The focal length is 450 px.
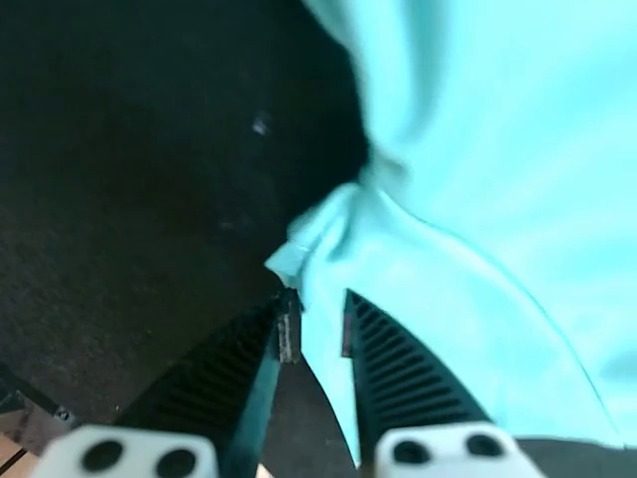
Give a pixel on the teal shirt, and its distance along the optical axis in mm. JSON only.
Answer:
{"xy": [478, 199], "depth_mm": 132}

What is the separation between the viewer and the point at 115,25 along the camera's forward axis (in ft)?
0.399

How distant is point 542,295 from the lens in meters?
0.146

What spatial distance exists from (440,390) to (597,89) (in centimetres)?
8.8

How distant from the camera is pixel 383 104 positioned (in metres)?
0.121

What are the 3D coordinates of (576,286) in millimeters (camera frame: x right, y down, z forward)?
(83, 17, 144)

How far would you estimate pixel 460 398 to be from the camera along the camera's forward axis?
0.290 feet

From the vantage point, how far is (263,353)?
0.341 ft

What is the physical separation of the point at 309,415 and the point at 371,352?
110 millimetres

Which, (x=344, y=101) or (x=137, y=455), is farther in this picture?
(x=344, y=101)

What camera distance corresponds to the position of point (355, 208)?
138 mm

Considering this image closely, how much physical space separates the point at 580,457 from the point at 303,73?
0.205 meters

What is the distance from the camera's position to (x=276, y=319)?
118 millimetres

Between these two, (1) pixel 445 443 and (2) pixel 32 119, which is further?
(2) pixel 32 119

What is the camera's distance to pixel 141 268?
16.1cm

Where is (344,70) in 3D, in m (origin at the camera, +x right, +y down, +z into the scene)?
(0.009, -0.044, 0.124)

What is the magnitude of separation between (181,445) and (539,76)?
11.8 centimetres

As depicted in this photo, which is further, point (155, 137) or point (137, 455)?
point (155, 137)
